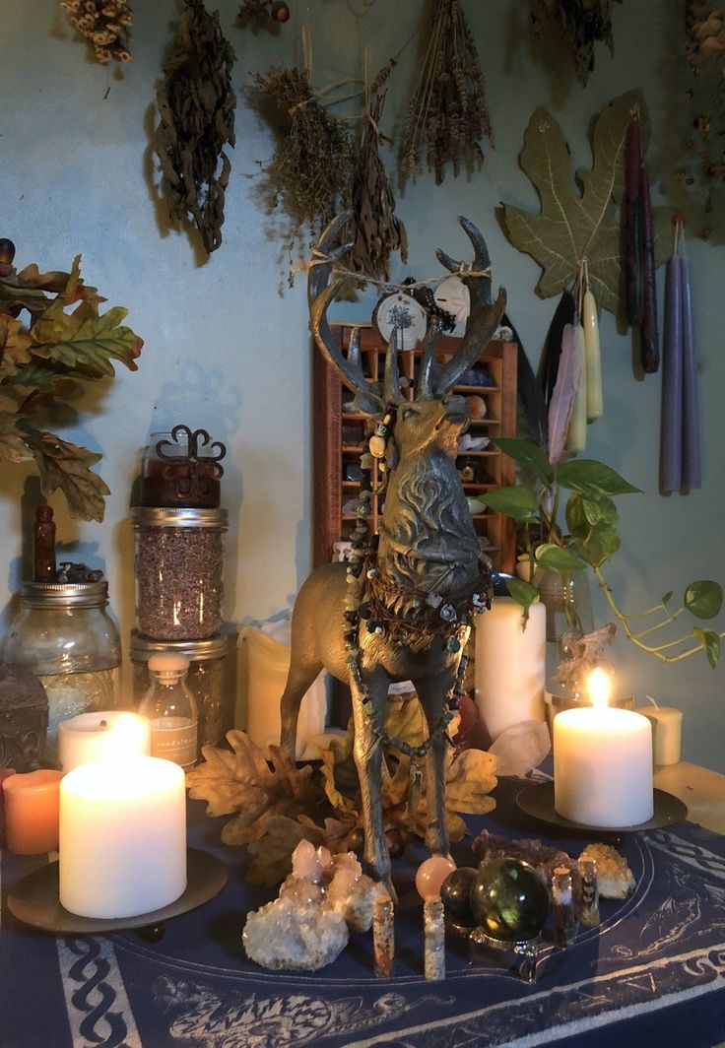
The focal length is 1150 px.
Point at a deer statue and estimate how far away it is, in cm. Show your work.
Location: (407, 558)
Endpoints: (391, 894), (464, 224)
Span in the image = √((464 - 391)² + (894 - 224)²) = 674 px
Real span ≈ 39.4 cm
Distance = focal length × real span / span in the image = 1150 × 39.4 / 674 = 67.2 cm
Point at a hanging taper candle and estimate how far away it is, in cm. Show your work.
Location: (689, 382)
Endpoints: (678, 215), (692, 488)
Span in the image = √((692 - 678)² + (488 - 215)²) = 273 px
Real span ≈ 29.2 cm
Distance = focal length × real span / span in the image = 1150 × 29.2 / 273 = 123.0 cm
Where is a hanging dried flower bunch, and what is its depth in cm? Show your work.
Location: (375, 195)
Endpoints: (375, 277), (381, 69)
Span in the image = √((381 - 375)² + (277 - 69)²) = 208 px
Real span ≈ 18.4 cm
Distance = focal length × real span / span in the image = 1150 × 18.4 / 208 = 101.7 cm
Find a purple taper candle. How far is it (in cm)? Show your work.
Location: (671, 380)
Endpoints: (671, 490), (673, 255)
Span in the image = √((673 - 671)² + (490 - 255)²) = 235 px
Real span ≈ 25.0 cm
Distance = focal length × real span / span in the image = 1150 × 25.0 / 235 = 122.3 cm
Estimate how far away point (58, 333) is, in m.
0.859
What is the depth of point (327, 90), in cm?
100.4
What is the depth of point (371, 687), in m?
0.680
